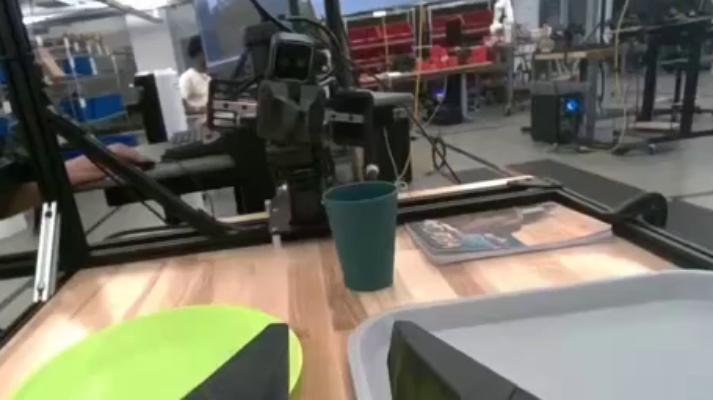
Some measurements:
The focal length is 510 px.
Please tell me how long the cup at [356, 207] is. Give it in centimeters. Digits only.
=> 11.5
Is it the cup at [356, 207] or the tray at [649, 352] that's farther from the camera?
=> cup
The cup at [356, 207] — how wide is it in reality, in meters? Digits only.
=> 0.061
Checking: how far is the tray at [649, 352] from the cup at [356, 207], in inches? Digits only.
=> 10.6
